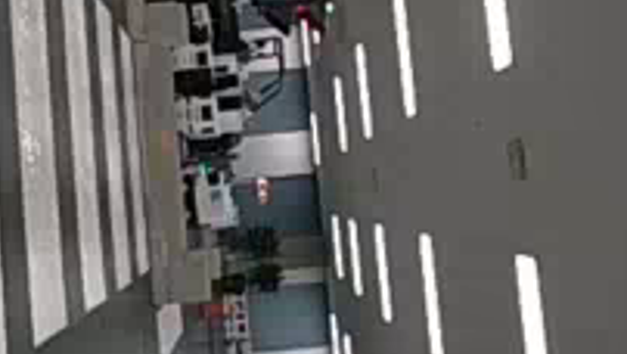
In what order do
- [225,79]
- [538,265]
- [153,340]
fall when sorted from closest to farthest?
1. [538,265]
2. [153,340]
3. [225,79]

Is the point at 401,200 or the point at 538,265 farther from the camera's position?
the point at 401,200

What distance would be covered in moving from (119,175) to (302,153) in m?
8.845

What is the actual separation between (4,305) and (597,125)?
2785mm

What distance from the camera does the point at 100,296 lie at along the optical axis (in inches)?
170.36

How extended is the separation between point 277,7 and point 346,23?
3.397 metres

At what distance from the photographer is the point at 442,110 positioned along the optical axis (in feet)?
18.936

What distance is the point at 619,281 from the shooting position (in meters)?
3.283

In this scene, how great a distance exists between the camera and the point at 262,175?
45.989 ft

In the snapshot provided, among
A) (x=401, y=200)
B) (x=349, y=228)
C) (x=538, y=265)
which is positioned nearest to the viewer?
(x=538, y=265)

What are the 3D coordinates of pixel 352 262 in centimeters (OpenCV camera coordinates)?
(58.9, 139.0, 1124.9)

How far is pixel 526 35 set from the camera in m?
3.989

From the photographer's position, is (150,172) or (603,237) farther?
(150,172)

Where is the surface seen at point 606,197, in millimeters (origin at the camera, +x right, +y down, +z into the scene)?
(1344, 90, 3307)

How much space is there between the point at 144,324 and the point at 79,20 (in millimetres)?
2771

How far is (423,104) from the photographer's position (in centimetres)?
625.2

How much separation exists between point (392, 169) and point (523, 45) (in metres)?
3.782

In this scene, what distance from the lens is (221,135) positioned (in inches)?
395.70

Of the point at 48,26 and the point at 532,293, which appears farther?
the point at 532,293

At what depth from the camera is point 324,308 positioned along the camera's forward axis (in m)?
14.178

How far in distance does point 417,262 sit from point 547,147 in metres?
3.384

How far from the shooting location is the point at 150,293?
6314 millimetres

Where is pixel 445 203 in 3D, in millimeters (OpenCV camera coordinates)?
(1090, 219, 5896)
